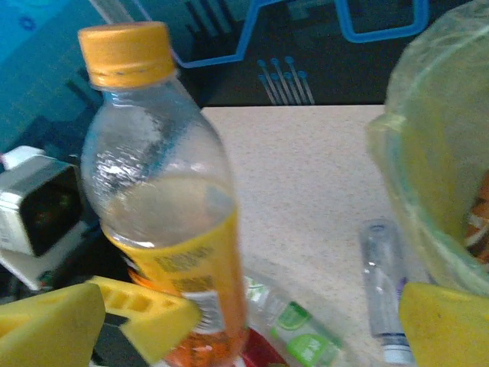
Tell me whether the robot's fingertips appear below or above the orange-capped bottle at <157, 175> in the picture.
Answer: Below
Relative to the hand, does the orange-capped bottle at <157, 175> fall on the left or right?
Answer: Left
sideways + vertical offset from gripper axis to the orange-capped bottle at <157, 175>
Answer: Left: 37 mm; up: 24 mm
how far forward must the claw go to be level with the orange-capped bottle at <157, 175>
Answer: Roughly 39 mm
